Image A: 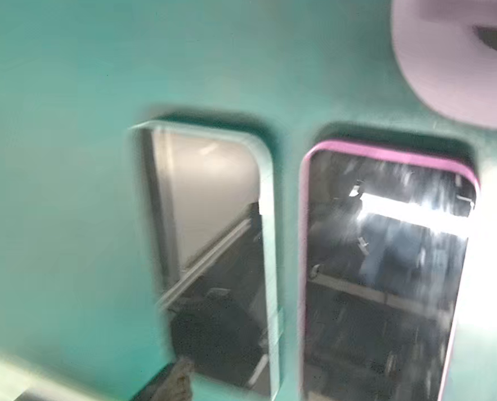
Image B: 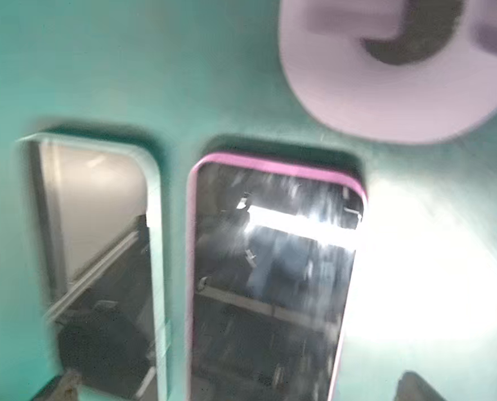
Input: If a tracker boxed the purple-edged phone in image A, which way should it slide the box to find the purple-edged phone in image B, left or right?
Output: left
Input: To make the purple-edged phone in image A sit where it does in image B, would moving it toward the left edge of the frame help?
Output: yes
